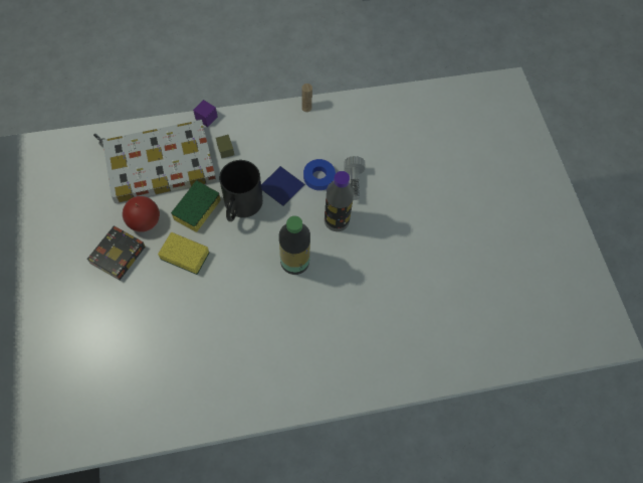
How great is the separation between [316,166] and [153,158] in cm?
36.4

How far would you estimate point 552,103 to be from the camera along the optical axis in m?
2.43

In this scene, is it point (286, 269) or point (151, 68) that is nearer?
point (286, 269)

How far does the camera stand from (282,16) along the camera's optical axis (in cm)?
258.3

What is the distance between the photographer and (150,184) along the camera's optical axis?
4.341 feet

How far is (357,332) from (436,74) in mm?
1568

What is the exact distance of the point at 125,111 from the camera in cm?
234.3

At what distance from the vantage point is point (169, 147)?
1.37 metres

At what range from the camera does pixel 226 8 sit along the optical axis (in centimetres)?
259.2

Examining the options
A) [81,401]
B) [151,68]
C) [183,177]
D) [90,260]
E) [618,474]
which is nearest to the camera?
[81,401]

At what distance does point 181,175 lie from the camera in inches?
52.58

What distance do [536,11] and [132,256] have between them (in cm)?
218.0

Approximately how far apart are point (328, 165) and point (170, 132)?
0.37 meters

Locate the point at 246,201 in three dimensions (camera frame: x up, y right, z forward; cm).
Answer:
(8.3, -15.6, 126.7)

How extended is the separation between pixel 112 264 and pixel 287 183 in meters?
0.41

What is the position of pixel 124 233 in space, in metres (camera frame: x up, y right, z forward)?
(0.016, -0.412, 1.270)

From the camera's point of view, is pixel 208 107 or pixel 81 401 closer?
pixel 81 401

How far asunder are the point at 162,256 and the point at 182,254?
41 mm

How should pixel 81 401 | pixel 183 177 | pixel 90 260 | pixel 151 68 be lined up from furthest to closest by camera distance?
pixel 151 68
pixel 183 177
pixel 90 260
pixel 81 401

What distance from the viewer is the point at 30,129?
7.520 ft

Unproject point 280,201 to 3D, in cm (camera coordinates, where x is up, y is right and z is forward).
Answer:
(8.8, -9.0, 134.4)

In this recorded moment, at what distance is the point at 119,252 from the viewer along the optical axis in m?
1.25

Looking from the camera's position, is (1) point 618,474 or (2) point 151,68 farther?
(2) point 151,68
